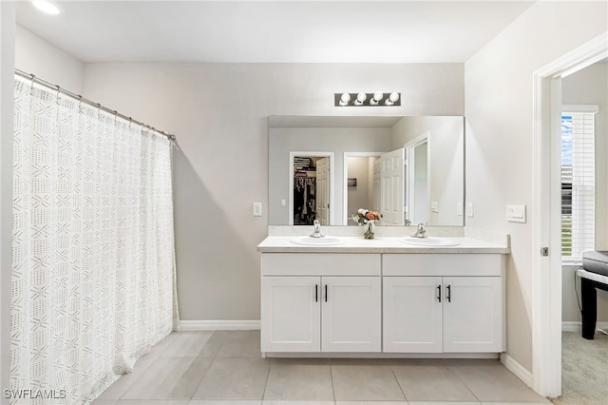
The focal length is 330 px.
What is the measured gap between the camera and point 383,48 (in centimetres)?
266

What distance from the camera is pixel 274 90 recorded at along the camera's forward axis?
9.71 ft

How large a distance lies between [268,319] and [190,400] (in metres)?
0.65

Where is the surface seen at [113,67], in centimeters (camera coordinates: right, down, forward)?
(-171, -121, 297)

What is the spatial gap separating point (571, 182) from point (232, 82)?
317cm

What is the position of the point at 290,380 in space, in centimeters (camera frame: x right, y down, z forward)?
(-9, 116, 214)

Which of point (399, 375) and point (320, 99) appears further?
point (320, 99)

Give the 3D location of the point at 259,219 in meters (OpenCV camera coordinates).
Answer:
(-0.40, 0.15, 2.97)

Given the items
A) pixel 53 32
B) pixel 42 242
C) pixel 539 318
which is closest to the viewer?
pixel 42 242

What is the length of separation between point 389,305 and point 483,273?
2.30 ft

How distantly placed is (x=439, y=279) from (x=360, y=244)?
0.59m

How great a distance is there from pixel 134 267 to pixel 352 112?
2156 mm

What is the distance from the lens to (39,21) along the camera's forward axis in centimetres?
230

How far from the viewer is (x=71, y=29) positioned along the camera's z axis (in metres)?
2.40

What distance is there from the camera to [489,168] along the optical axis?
2518 mm

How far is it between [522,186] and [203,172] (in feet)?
8.08

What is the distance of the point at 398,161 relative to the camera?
2.86m

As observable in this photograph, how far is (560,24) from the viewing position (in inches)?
72.4

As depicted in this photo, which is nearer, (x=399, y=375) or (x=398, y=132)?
(x=399, y=375)

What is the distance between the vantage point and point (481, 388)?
6.75ft

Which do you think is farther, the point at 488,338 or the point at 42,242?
the point at 488,338

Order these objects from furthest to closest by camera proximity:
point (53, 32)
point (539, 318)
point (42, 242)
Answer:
point (53, 32), point (539, 318), point (42, 242)

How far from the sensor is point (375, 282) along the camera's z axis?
2.31m
